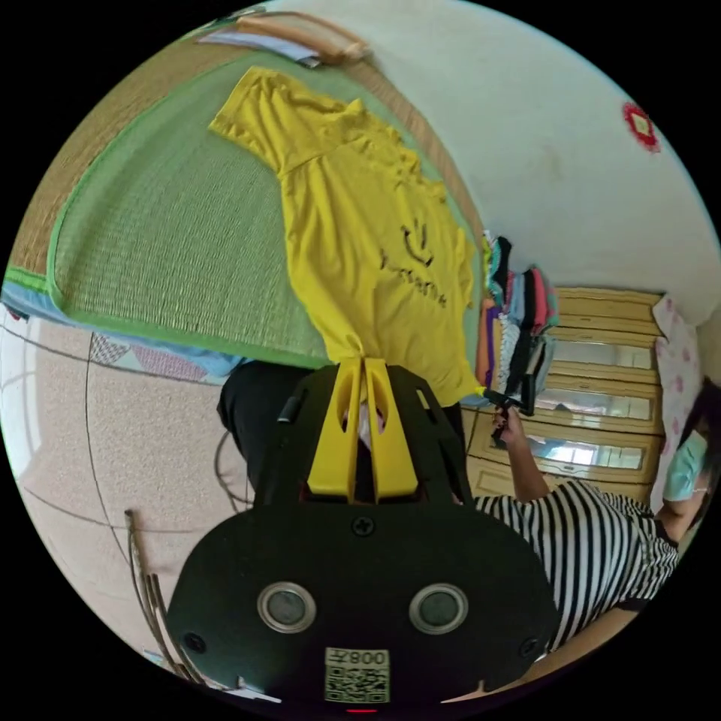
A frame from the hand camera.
the point at (241, 381) distance from lens: 21.1 cm
range the point at (241, 325) to the point at (241, 381): 6.8 cm
farther one between the point at (393, 474) and the point at (271, 210): The point at (271, 210)
Distance (the point at (225, 349), the point at (393, 474)): 17.3 cm
the point at (225, 349) depth: 16.5 cm
camera proximity the point at (519, 297) vs the point at (241, 325): The point at (241, 325)
viewer distance to the point at (546, 408): 102.6 cm
